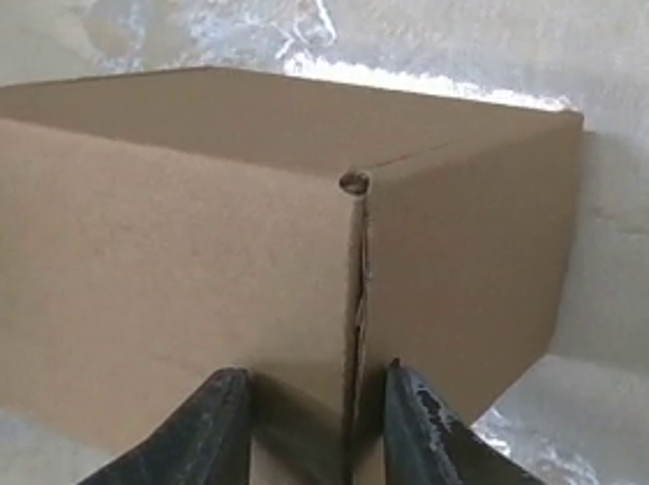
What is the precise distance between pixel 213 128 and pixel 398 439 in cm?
7.7

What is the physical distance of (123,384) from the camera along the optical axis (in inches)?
6.35

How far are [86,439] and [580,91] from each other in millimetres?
143

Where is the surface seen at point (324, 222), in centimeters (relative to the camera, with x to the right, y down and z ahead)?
(0.0, -0.3, 13.3)

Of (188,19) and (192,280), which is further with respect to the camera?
(188,19)

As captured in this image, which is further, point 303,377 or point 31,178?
point 31,178

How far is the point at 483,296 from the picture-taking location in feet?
0.587

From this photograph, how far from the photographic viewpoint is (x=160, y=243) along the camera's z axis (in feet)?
0.495

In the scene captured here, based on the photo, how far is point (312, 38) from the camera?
0.266m

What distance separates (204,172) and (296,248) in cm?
2.0

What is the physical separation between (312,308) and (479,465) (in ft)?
0.149

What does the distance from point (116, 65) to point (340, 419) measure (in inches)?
7.81

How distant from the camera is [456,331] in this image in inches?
6.68

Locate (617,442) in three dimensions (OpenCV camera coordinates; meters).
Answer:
(0.071, 0.048, 0.219)

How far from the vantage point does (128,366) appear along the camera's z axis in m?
0.160

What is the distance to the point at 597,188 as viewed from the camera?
224 millimetres

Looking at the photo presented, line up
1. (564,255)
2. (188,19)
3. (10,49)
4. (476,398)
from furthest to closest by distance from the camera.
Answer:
(10,49), (188,19), (564,255), (476,398)

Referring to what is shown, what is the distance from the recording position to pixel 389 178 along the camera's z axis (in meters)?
0.136

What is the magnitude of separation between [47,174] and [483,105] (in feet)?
0.360

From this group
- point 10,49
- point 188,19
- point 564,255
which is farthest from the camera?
point 10,49

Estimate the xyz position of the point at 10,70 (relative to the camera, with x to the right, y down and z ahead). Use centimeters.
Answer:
(-11.3, -6.2, 32.8)

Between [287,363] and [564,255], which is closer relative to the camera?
[287,363]

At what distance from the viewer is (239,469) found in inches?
4.85
